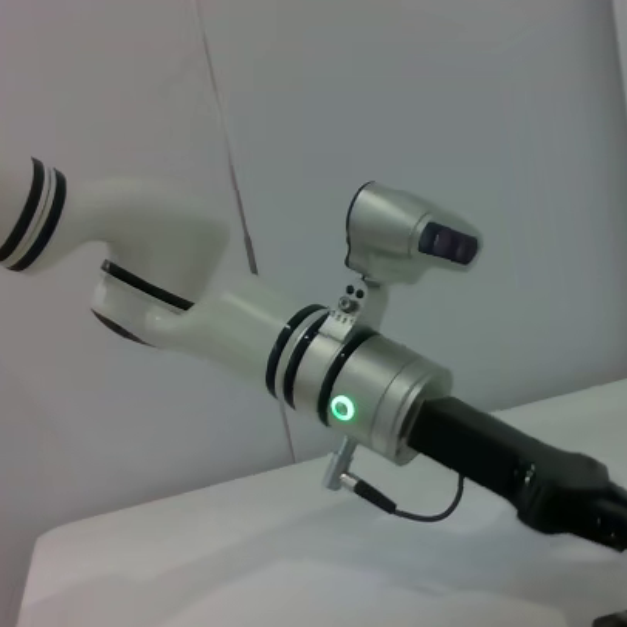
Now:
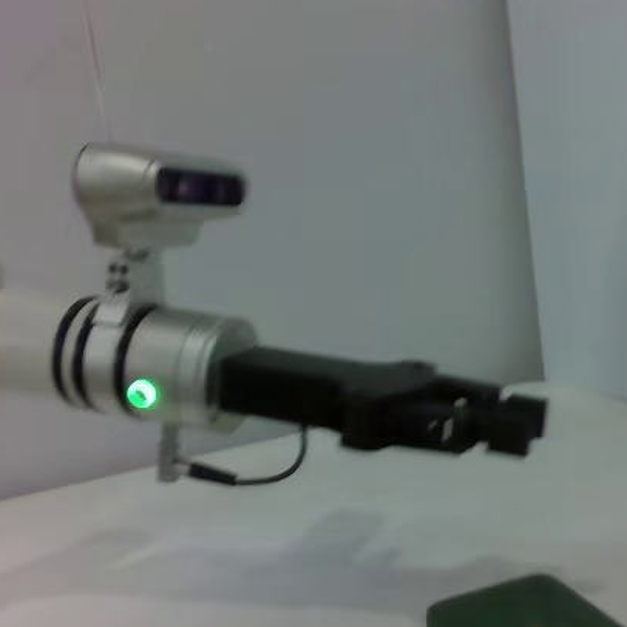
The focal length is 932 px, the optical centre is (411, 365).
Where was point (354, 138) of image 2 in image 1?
[459, 141]
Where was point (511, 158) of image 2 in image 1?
[617, 149]
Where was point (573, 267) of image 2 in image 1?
out of view
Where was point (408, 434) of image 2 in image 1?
moved
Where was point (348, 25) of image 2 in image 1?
[449, 30]
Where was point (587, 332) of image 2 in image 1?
out of view
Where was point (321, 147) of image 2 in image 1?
[428, 153]
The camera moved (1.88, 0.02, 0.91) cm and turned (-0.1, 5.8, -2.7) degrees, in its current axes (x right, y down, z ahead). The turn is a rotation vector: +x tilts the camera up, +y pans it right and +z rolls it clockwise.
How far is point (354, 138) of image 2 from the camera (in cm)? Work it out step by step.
Same point in image 1: (459, 141)
Lens distortion: small
Without the rotation = (459, 141) rotated by (0.1, -5.8, 2.7) degrees = (375, 140)
Disparity in x = 375 − 354 = 21 px
Pixels from centre = 375 − 411 = -36 px
Depth = (focal length × move right − pixels from centre × move ahead) / disparity = (932 × 1.88 − (-36) × 0.91) / 21 = (1752.16 − (-32.76)) / 21 = 1784.92 / 21 = 85.0 cm
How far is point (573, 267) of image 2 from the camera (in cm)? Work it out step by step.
Same point in image 1: out of view, so can't triangulate
Depth ≈ 86.5 cm
